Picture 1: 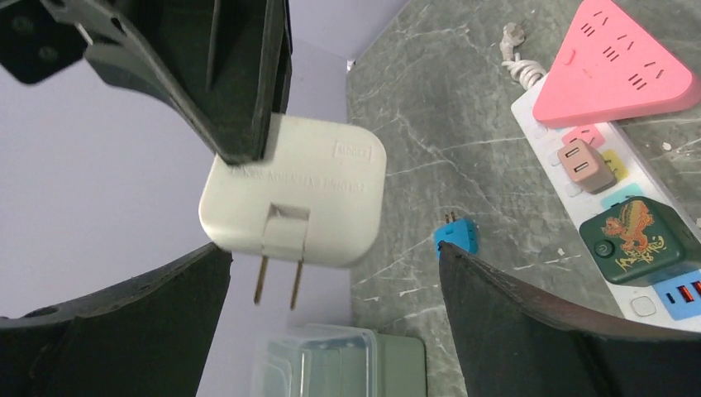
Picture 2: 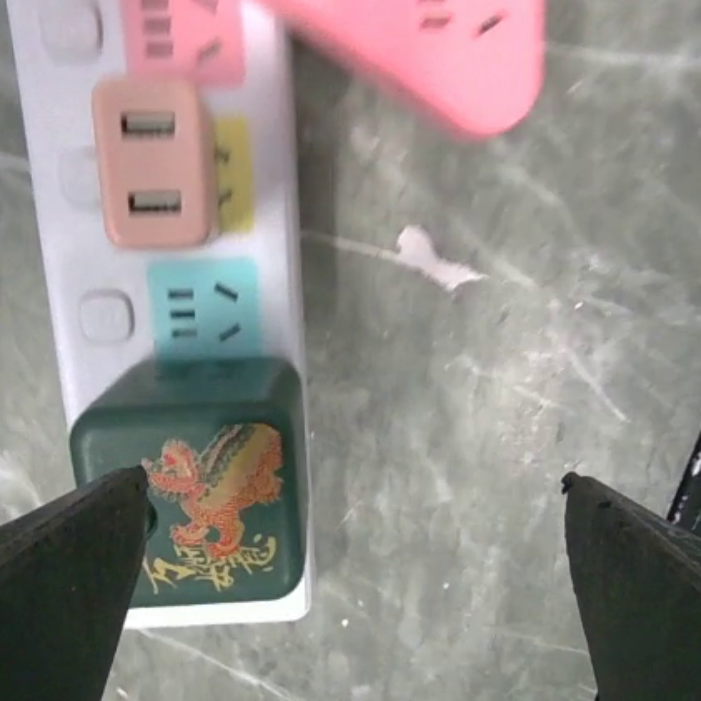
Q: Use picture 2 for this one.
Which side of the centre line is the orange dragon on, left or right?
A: left
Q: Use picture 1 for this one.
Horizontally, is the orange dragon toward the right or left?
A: right
